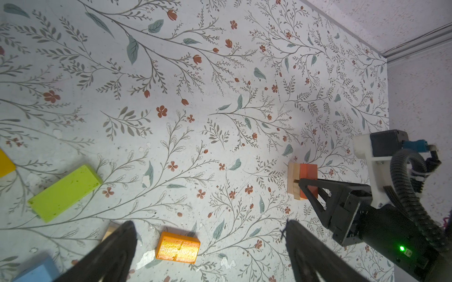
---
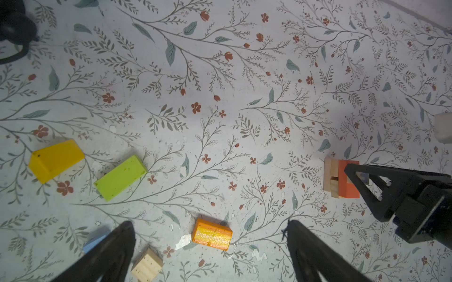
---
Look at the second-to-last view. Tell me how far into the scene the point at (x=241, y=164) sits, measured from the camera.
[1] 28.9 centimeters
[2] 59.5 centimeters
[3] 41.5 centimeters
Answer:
[1] 28.9 centimeters
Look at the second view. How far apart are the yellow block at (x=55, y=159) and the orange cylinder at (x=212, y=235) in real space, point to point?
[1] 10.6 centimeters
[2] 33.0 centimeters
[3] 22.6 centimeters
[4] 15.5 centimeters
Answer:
[3] 22.6 centimeters
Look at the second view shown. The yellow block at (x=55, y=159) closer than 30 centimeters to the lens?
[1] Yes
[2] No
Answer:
[1] Yes
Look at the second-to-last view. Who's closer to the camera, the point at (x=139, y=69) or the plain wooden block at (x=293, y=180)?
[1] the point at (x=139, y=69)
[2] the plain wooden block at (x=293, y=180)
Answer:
[1] the point at (x=139, y=69)
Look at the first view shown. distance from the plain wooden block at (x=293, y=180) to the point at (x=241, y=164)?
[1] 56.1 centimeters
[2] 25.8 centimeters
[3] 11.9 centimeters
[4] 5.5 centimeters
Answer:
[3] 11.9 centimeters
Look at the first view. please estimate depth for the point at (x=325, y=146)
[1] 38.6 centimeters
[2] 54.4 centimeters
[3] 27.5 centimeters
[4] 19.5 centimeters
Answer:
[1] 38.6 centimeters
